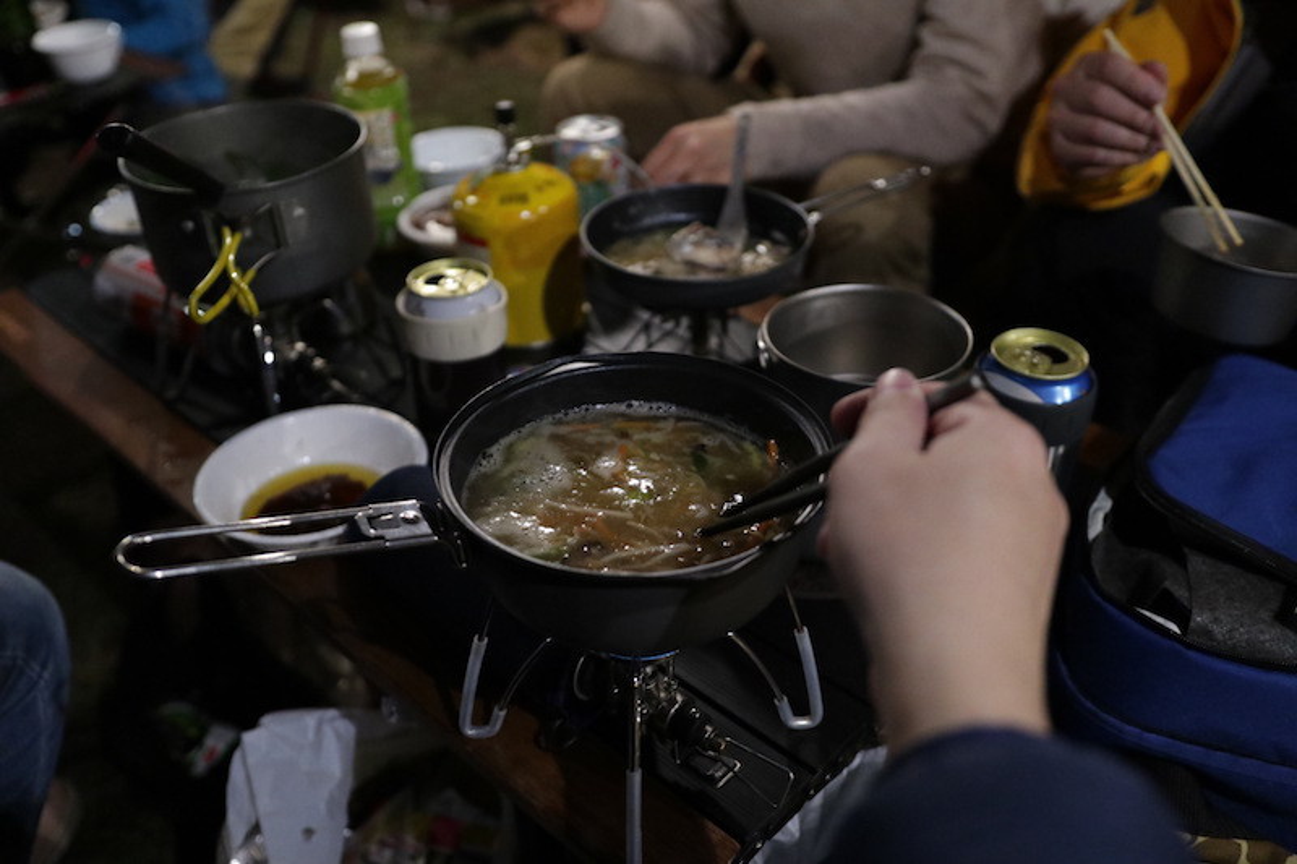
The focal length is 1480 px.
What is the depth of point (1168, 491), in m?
0.714
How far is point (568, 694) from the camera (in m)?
0.697
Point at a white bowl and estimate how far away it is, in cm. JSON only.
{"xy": [295, 453], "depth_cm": 86.5}
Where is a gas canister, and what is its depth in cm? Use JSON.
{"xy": [526, 239], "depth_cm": 92.8}
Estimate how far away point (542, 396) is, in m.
0.679
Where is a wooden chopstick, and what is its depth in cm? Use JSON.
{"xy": [814, 467], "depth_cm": 56.6}
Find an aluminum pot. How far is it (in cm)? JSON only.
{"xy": [563, 585], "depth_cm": 57.0}
